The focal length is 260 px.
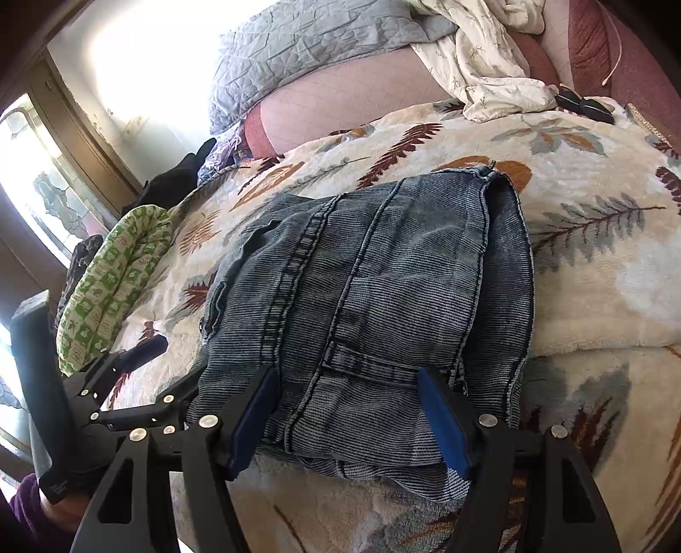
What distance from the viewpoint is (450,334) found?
10.6 centimetres

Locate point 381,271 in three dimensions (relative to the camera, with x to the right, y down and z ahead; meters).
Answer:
(0.018, -0.014, 0.131)

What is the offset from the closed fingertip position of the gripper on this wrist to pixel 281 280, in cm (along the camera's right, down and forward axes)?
(-3.4, -4.7, 0.5)

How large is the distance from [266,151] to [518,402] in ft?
2.332

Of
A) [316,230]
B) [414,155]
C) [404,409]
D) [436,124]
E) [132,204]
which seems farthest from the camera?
[132,204]

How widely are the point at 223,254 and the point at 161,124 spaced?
3.447 feet

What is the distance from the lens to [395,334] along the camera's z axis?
0.111m

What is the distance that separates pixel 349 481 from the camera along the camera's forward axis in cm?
11.4

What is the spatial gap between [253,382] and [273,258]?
0.075m

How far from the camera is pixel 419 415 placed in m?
0.093

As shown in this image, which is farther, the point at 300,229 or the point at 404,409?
the point at 300,229

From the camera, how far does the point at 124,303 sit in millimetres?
434

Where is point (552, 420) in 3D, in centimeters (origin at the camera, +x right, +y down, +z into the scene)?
(10.0, 5.8, 8.6)

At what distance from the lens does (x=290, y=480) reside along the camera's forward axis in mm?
125

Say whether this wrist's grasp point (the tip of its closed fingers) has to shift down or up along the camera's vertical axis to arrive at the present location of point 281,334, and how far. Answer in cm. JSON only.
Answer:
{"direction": "up", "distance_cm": 2.0}

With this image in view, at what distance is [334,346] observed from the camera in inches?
4.48

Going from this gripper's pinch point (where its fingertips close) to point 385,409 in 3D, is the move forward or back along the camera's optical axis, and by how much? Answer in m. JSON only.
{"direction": "back", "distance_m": 0.032}

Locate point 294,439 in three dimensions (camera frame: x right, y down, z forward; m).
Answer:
(-0.021, 0.057, 0.095)

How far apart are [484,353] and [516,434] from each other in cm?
4.6

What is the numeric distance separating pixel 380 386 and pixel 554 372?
0.092 m

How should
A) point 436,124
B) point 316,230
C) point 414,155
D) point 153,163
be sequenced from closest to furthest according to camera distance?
point 316,230 < point 414,155 < point 436,124 < point 153,163

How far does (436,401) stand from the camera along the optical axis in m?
0.084

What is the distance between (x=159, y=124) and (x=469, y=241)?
1345mm

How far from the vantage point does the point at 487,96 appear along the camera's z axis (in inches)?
10.88

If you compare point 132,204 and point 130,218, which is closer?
point 130,218

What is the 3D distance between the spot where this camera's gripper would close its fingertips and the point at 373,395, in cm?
2.9

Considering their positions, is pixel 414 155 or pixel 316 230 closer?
pixel 316 230
